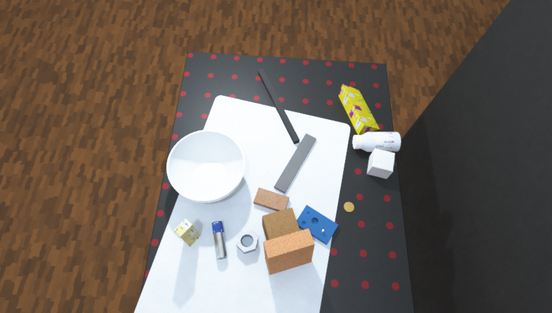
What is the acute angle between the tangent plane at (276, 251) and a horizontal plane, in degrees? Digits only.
11
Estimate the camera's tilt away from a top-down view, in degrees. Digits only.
25
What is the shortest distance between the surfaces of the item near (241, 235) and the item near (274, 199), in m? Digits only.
0.056
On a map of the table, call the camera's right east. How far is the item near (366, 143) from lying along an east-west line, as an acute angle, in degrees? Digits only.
1
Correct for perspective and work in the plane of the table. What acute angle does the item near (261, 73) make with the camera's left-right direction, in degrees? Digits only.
66
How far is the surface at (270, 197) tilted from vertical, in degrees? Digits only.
90
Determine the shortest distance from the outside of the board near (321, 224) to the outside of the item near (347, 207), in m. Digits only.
0.037
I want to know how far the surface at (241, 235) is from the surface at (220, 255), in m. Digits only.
0.052
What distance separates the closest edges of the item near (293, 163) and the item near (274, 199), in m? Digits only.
0.008
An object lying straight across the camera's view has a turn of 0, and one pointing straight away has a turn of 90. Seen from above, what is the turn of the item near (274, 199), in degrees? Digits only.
18
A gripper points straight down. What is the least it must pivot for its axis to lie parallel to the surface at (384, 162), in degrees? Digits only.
90
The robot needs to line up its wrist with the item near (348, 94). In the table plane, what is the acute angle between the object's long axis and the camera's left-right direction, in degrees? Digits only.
71
